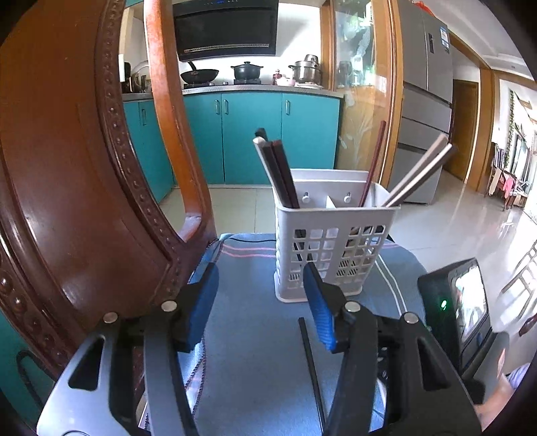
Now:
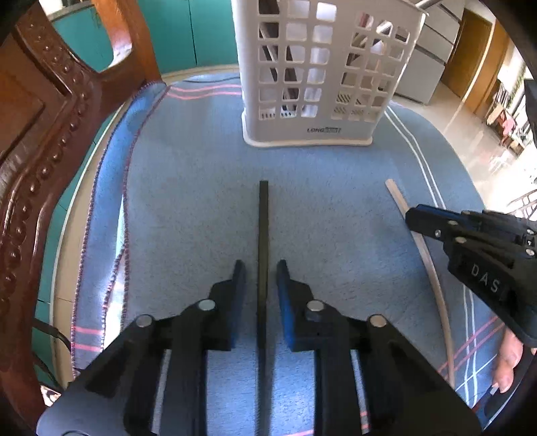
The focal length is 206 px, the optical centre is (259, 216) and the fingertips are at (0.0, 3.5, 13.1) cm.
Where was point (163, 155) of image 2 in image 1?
[224, 302]
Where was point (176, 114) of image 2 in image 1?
[230, 269]
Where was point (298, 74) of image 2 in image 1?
[315, 256]
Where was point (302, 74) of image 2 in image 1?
[317, 256]
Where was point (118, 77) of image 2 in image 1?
[195, 242]
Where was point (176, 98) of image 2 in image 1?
[228, 255]
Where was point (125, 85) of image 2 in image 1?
[198, 247]
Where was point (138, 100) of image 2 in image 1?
[204, 255]
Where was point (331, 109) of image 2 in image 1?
[334, 273]
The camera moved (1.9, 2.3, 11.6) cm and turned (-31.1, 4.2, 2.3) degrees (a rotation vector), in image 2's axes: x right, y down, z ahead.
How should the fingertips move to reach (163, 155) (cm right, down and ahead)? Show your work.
Match in image 1: (224, 302)
Lens distortion: too large to triangulate
Depth by eye ≈ 16.1 cm
Right of the camera ≈ -8.4 cm
Down from the camera ≈ -5.4 cm
From the fingertips = (right, down, depth) - fingertips = (-8.4, -5.4, 16.1) - (0.0, 3.5, 13.1) = (-8.4, -8.9, 3.0) cm
Between the fingers? no
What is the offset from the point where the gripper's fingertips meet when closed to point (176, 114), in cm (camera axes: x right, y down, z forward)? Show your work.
Match in image 1: (230, 269)
Lens distortion: too large to triangulate
Depth by eye ≈ 18.3 cm
Right of the camera ≈ -8.6 cm
Down from the camera ≈ -10.6 cm
From the fingertips = (right, down, depth) - fingertips = (-8.6, -10.6, 18.3) - (0.0, 3.5, 13.1) = (-8.6, -14.1, 5.2) cm
Between the fingers? no
